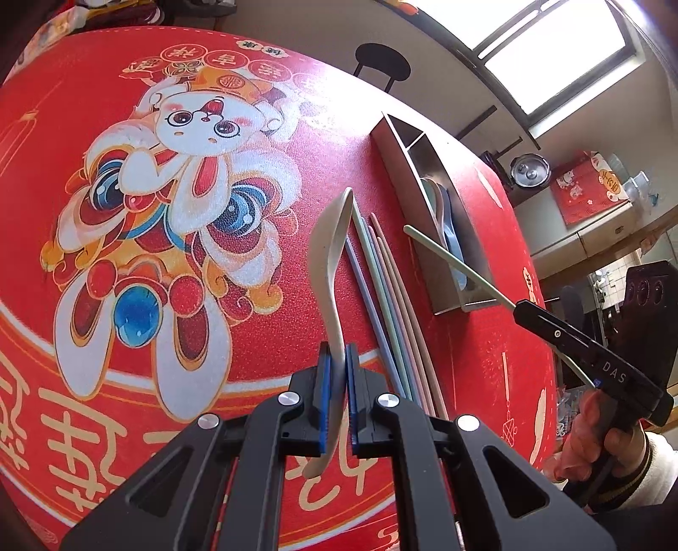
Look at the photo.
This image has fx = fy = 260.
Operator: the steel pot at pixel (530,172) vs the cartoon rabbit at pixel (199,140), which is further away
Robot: The steel pot.
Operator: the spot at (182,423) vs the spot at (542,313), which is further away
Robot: The spot at (542,313).
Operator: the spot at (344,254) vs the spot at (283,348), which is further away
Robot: The spot at (344,254).
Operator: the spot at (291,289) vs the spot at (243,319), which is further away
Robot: The spot at (291,289).
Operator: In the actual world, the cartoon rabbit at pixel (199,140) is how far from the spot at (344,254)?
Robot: 0.174 meters.
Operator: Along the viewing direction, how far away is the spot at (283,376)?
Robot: 0.164 meters.
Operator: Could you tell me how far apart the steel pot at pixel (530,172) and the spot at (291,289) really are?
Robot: 1.700 meters.
